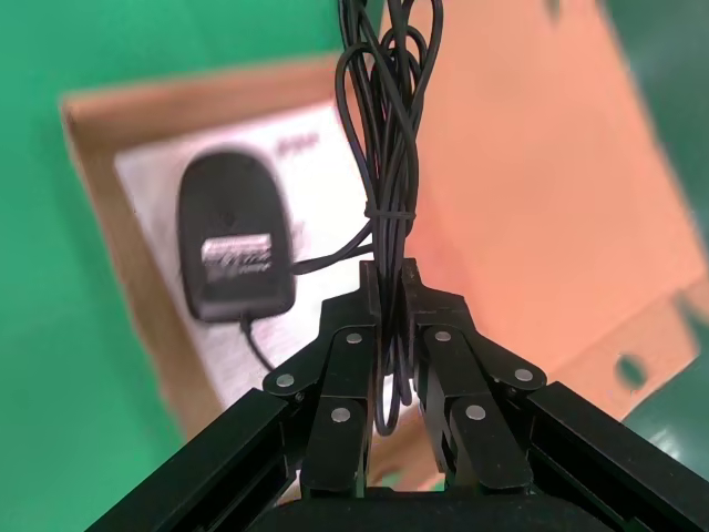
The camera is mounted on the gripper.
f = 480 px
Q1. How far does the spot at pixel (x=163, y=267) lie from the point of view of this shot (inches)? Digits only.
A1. 10

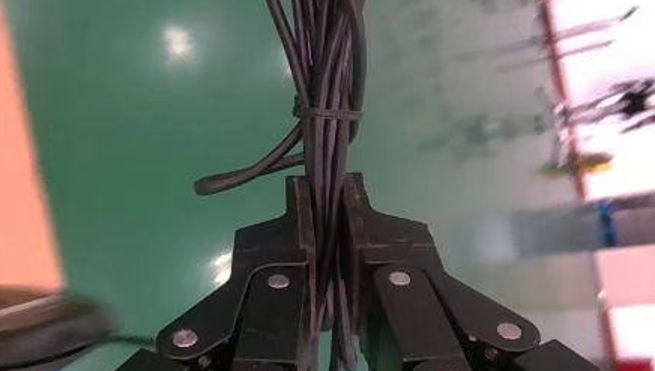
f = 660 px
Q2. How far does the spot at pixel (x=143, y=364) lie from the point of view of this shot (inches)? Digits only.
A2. 4

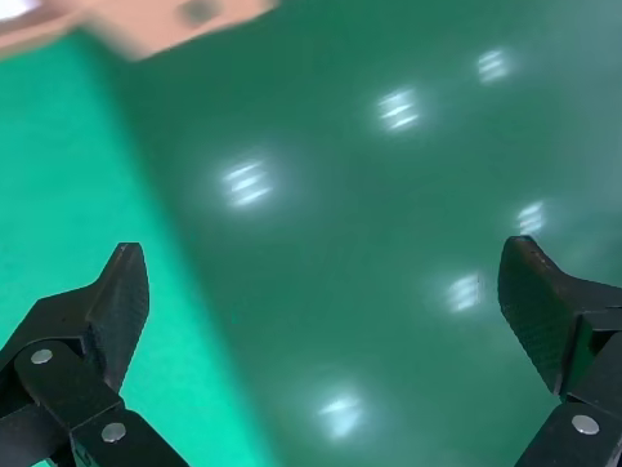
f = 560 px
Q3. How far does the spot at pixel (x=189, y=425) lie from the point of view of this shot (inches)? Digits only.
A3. 20

